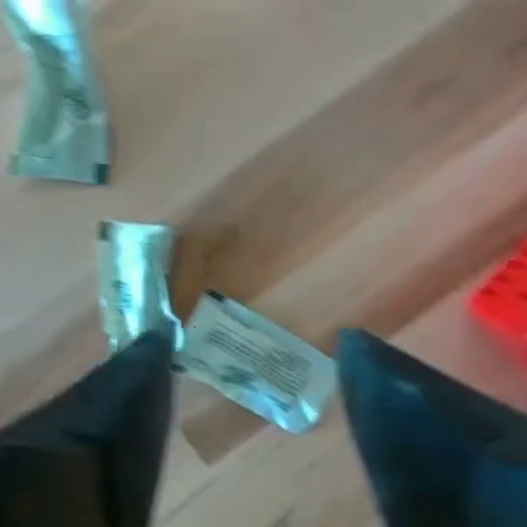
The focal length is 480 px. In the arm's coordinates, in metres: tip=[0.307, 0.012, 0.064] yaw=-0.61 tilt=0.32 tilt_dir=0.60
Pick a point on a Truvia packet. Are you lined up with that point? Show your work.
Truvia packet: at (240, 356)
Spot straight below the gripper: (227, 309)
Error right in the picture ≈ 0.004 m
Error up in the picture ≈ -0.018 m
Picture right, in the arm's axes = (cos(yaw), sin(yaw)) = (cos(-0.61), sin(-0.61)) = (0.820, -0.573)
Picture up, in the arm's axes = (-sin(yaw), cos(yaw)) = (0.573, 0.820)
Move = error right · picture right + error up · picture up = 0.004 · (0.820, -0.573) + (-0.018) · (0.573, 0.820) = (-0.007, -0.017) m
New position = tip + move = (0.307, 0.012) + (-0.007, -0.017) = (0.300, -0.005) m
Length of the move = √((-0.007)² + (-0.017)²) = 0.018 m
Lined up (within 0.02 m)? 0.018 < 0.02, so yes
